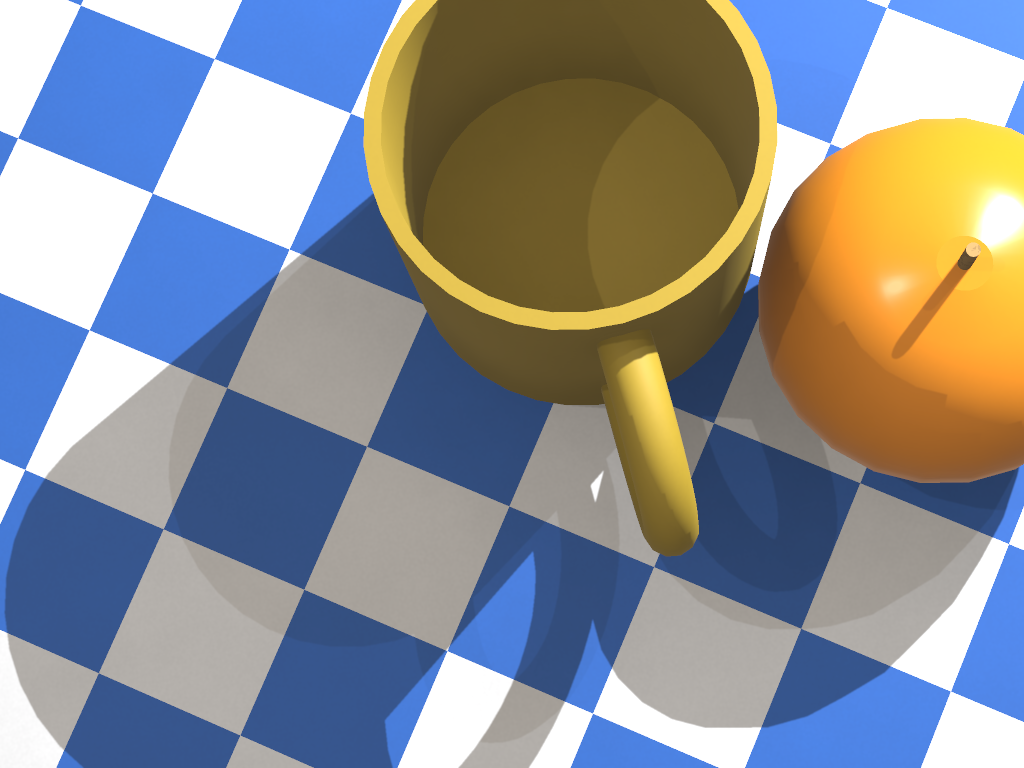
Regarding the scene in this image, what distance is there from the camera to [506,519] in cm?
44.4

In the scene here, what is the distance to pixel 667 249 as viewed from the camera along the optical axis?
447 mm

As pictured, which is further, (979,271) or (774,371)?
(774,371)

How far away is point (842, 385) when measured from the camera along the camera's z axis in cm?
39.4

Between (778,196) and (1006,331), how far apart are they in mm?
81

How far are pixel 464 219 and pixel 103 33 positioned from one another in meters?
0.088

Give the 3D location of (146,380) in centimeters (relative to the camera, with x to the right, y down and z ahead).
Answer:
(-7.5, -0.1, 45.3)

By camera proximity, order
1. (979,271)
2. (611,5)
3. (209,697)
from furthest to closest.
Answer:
(209,697) > (611,5) > (979,271)

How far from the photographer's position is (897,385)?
1.273 feet

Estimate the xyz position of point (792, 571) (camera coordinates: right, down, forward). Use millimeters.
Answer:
(56, 37, 439)

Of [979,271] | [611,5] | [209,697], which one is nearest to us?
[979,271]

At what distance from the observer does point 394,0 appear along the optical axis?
46.4 cm

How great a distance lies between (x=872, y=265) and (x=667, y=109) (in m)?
0.080

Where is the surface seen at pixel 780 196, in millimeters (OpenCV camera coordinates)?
(55, -38, 452)

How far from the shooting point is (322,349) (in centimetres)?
45.2

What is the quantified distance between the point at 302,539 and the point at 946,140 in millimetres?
149

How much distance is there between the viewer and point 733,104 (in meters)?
0.409

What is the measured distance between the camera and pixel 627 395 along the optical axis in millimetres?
377

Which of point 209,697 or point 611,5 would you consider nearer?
point 611,5

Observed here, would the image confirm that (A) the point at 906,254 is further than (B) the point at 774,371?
No

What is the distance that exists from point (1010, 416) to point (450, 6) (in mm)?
122

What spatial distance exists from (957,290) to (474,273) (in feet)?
0.352

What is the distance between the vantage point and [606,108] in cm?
45.3
